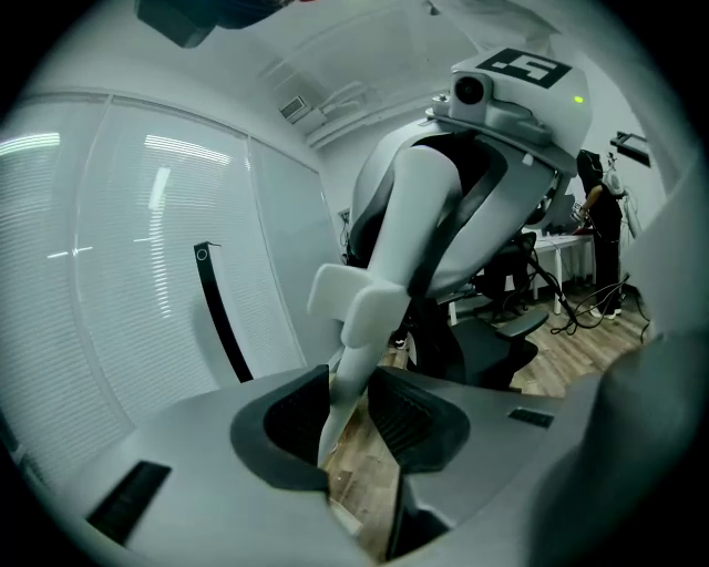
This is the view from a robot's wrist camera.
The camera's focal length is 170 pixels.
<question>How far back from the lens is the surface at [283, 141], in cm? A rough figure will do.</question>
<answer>approximately 152 centimetres</answer>
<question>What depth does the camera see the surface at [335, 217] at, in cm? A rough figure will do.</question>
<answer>approximately 236 centimetres</answer>
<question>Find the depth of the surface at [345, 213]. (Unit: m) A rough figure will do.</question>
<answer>approximately 2.43 metres</answer>
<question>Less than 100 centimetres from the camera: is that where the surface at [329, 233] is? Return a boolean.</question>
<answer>false</answer>
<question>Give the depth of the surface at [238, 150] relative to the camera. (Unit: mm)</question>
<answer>approximately 1009 millimetres</answer>
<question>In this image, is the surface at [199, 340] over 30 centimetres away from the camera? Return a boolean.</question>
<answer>true</answer>
